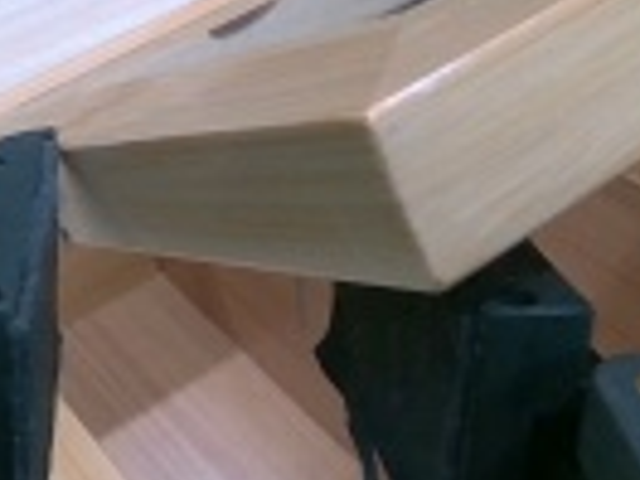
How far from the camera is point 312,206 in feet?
0.266

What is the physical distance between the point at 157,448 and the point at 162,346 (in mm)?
35

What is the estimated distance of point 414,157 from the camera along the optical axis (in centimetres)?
7.4

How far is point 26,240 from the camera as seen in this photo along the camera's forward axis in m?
0.083

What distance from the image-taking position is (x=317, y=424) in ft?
0.982

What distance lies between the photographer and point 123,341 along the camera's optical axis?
0.317 metres

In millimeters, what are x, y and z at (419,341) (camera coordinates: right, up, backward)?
(7, -8, -89)

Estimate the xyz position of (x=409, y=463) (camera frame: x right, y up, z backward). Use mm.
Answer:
(7, -19, -93)

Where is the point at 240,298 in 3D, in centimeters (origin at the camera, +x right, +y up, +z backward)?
(-2.4, -1.6, -30.4)

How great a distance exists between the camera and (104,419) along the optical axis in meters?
0.299

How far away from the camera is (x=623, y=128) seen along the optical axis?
86mm

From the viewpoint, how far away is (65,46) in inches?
17.37

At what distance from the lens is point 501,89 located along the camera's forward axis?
78 mm
